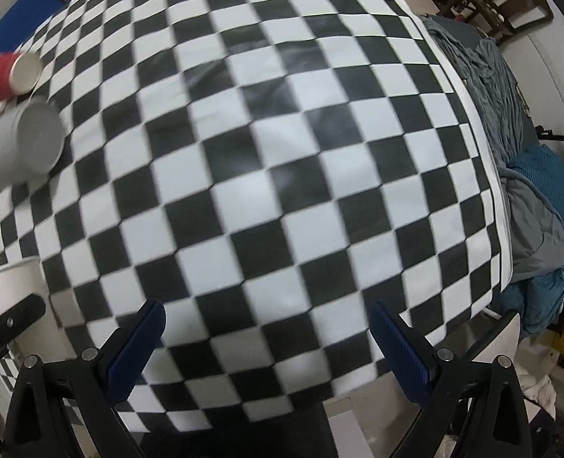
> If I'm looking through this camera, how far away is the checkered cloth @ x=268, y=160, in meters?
around 0.205 meters
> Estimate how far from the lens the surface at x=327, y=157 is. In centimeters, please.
around 21.0 centimeters
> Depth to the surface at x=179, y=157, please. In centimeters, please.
around 19.7 centimeters
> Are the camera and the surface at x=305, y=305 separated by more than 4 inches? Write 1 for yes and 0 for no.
1
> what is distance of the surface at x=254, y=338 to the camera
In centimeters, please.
around 20.8 centimeters
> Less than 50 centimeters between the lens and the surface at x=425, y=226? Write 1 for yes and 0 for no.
1
